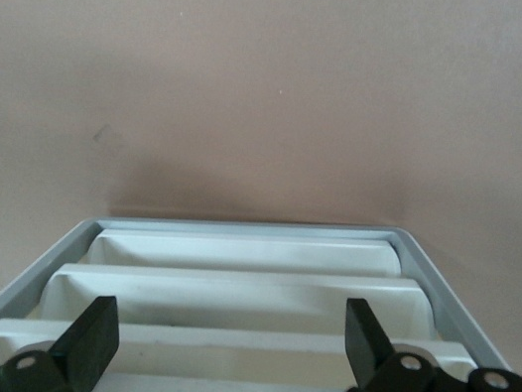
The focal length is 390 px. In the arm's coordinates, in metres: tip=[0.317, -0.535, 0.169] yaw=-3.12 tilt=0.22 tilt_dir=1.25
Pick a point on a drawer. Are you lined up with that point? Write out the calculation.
Drawer: pixel (235, 383)
Where the gripper would land: (259, 188)
Gap right in the image ≈ 0.000 m
Gap up in the image ≈ -0.033 m
Image right, in the arm's axes = (cos(yaw), sin(yaw)) = (cos(-3.12), sin(-3.12)) = (-1.000, -0.022)
Image up, in the arm's axes = (-sin(yaw), cos(yaw)) = (0.022, -1.000)
Move = gap right * image right + gap up * image up = 0.000 * (-1.000, -0.022) + (-0.033) * (0.022, -1.000) = (-0.001, 0.033) m
Goal = tip + move = (0.317, -0.535) + (-0.001, 0.033) = (0.316, -0.502) m
Length of the move = sqrt((-0.001)^2 + 0.033^2) = 0.033 m
Lined up (within 0.02 m)? 0.033 >= 0.02, so no
